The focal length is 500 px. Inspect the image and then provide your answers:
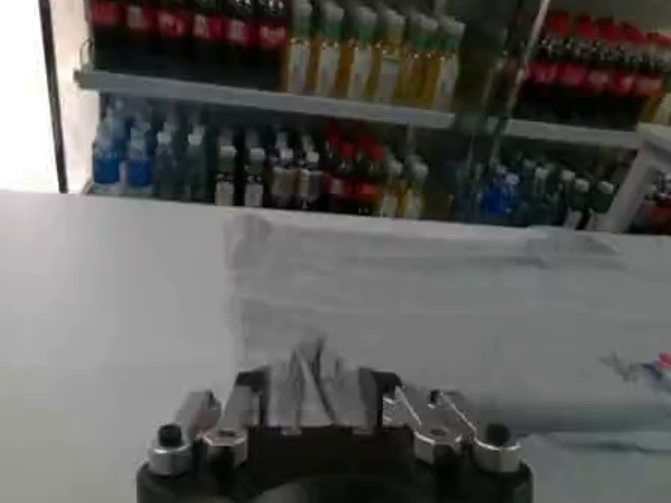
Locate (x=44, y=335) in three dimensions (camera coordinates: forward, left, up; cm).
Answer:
(28.6, 17.9, -5.2)

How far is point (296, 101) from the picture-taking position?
1149 millimetres

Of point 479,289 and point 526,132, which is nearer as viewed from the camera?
point 479,289

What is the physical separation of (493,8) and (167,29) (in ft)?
2.366

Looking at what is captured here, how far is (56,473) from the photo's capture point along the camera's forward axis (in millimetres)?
216

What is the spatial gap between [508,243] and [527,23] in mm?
758

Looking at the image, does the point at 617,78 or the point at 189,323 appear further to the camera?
the point at 617,78

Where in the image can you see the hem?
(309,376)

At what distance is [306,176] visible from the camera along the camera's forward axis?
1.247 meters

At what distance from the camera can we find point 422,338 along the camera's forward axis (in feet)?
1.160

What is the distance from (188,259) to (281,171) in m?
0.868

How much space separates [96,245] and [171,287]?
0.081 meters

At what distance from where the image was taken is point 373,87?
1.204 m

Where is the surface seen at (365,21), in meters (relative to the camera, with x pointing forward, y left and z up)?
(1.137, -0.065, 0.519)

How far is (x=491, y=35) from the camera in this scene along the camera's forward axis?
1146mm

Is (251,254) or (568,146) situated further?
(568,146)

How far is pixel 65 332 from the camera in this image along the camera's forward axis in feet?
0.955

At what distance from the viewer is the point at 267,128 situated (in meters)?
1.371
